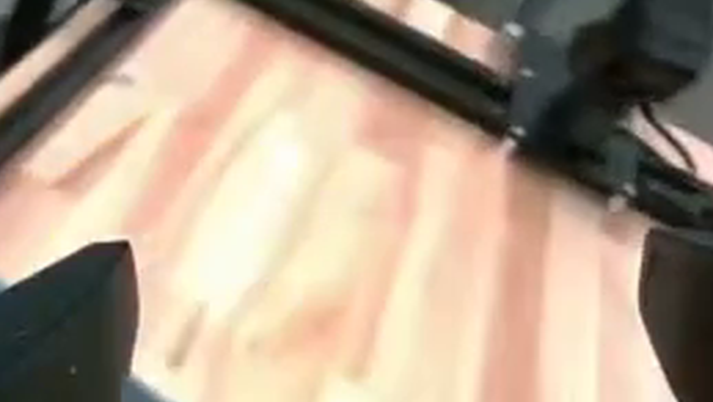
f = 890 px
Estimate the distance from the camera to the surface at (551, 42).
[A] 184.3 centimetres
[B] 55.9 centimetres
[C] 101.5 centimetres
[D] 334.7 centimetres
C

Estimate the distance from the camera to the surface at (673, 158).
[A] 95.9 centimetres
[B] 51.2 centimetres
A

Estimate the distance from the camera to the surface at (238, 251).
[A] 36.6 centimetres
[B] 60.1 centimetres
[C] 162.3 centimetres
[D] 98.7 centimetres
B

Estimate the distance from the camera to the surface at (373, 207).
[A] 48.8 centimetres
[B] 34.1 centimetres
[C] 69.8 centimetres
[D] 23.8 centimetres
C

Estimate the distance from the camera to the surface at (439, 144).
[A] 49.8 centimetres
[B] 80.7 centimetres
B

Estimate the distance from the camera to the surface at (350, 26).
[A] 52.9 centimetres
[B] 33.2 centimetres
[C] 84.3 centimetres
C

